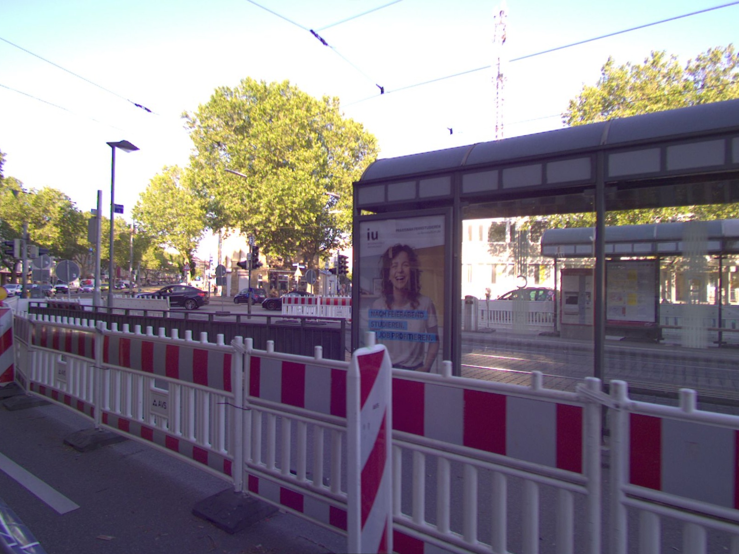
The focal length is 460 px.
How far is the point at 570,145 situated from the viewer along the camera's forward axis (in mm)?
4289

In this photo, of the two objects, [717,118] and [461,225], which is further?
[461,225]

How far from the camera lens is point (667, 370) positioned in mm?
8936

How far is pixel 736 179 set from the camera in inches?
194

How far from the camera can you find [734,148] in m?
3.63

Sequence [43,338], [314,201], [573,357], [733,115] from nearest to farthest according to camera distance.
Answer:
[733,115] → [43,338] → [573,357] → [314,201]

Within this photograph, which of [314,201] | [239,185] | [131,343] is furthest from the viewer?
[314,201]

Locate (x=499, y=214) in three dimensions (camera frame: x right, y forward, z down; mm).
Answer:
(1755, 6300, -825)

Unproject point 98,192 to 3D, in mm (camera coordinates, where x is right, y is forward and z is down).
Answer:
(-6219, 10405, -1873)

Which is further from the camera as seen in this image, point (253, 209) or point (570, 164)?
point (253, 209)

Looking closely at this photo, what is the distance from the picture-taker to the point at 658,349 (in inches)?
436

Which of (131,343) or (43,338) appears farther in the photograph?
(131,343)

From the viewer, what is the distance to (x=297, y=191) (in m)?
42.1

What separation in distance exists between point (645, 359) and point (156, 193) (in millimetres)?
73978

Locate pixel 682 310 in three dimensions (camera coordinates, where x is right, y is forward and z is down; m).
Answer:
(8.30, 12.47, 0.86)

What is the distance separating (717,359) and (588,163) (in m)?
8.40

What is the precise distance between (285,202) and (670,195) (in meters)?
36.3

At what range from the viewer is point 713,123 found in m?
3.68

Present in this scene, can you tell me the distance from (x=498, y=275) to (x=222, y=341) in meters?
4.57

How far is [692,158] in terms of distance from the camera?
147 inches

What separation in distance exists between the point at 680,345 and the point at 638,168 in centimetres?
1002

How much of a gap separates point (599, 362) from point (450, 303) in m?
6.53

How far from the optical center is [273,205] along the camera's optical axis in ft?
131
